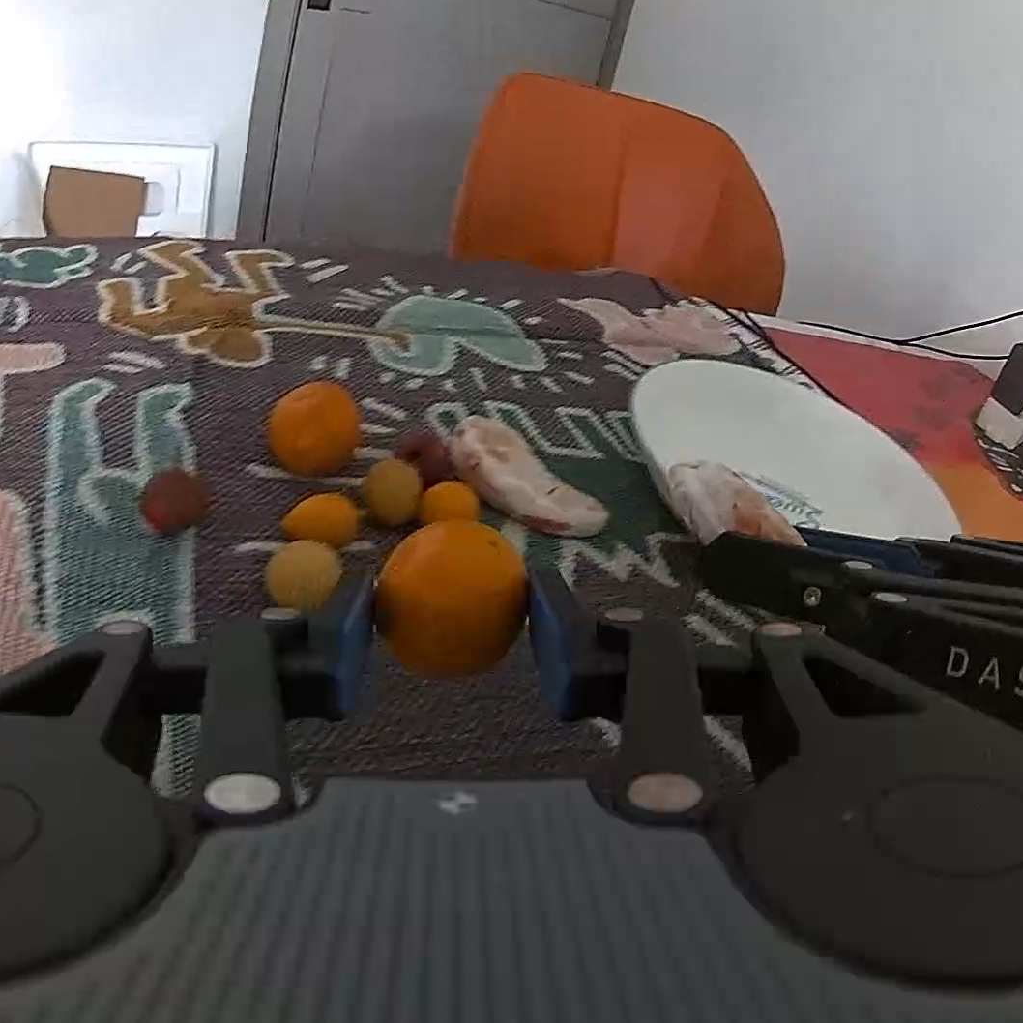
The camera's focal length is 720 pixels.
Hmm, which would you say is smaller in real life, the dark red fruit at pixel (175, 501) or the orange at pixel (315, 423)?
the dark red fruit
Look at the orange at pixel (315, 423): is the white plate at pixel (826, 466) to its left or its right in the photo?
right
Relative to the dark red fruit at pixel (175, 501), which way is the white plate at pixel (826, 466) in the photo: right or left?
right
What is the depth of the white plate at pixel (826, 466) relative to the dark red fruit at pixel (175, 501), as seen from the camera: closer or farther?
farther
